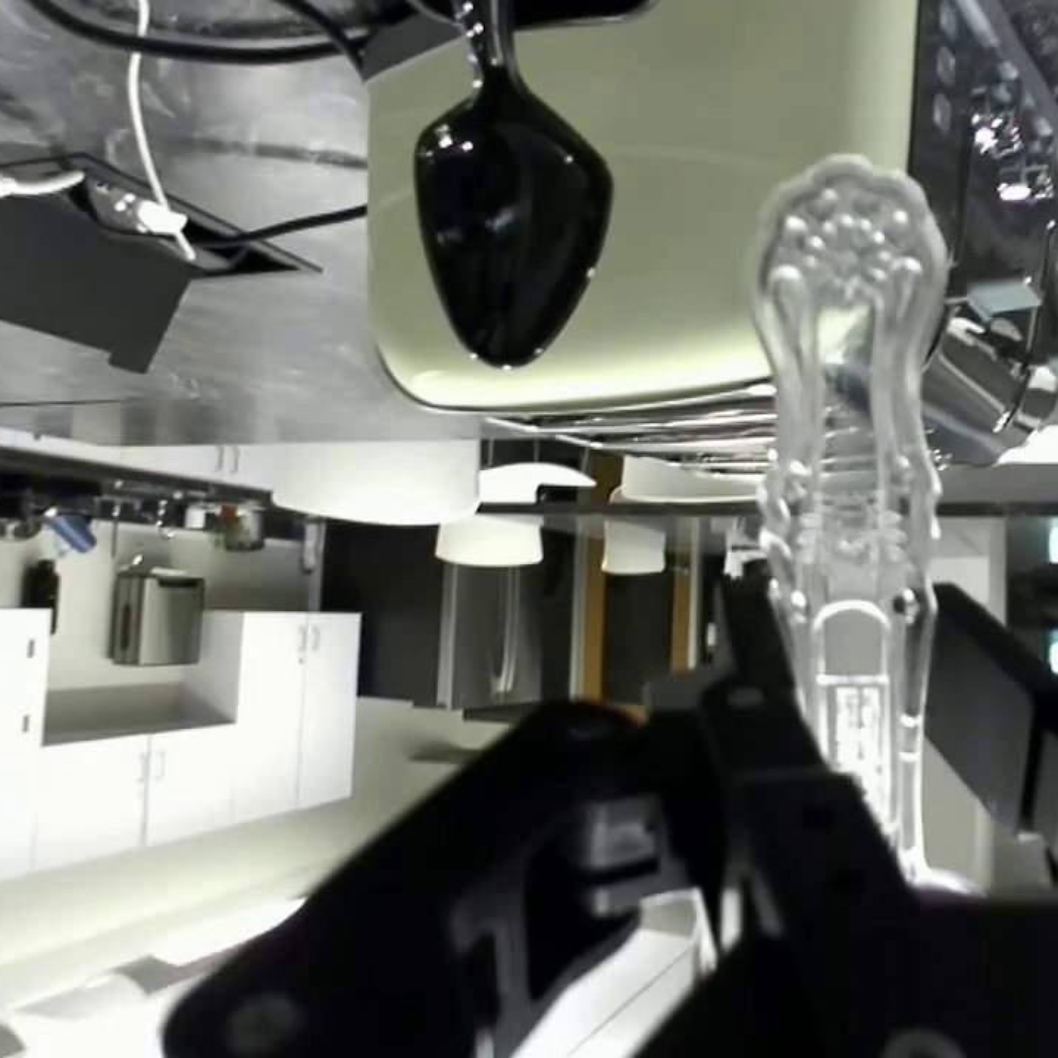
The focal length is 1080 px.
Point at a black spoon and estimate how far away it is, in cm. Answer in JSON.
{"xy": [510, 171], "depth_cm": 28.0}
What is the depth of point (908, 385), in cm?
15.4
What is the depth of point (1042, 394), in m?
0.529
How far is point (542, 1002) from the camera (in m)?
0.110
